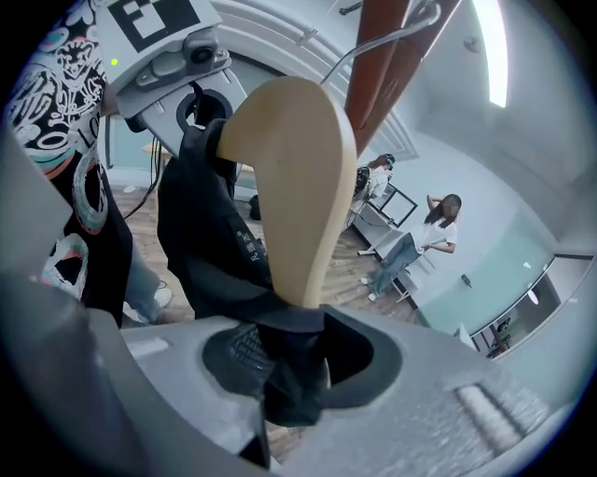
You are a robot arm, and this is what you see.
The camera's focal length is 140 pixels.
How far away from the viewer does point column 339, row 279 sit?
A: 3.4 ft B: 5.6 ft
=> B: 5.6 ft
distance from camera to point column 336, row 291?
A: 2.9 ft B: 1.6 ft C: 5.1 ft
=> C: 5.1 ft
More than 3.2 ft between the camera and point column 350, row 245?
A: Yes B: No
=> A: Yes
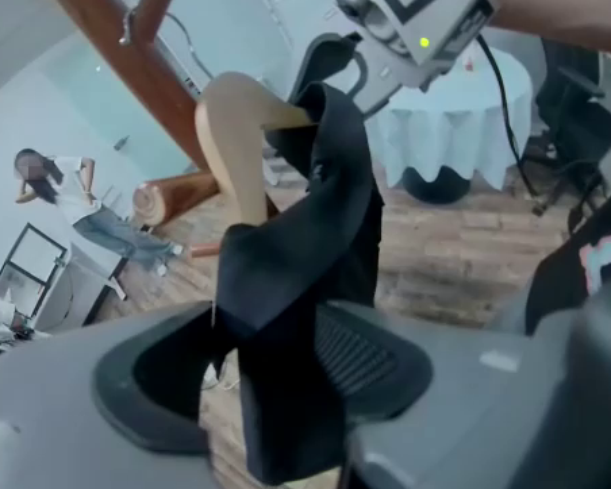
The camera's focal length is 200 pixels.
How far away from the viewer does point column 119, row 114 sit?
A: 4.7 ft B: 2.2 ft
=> A: 4.7 ft
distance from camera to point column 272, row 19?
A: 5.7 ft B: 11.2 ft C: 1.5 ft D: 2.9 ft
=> D: 2.9 ft
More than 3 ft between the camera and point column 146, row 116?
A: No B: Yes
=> B: Yes
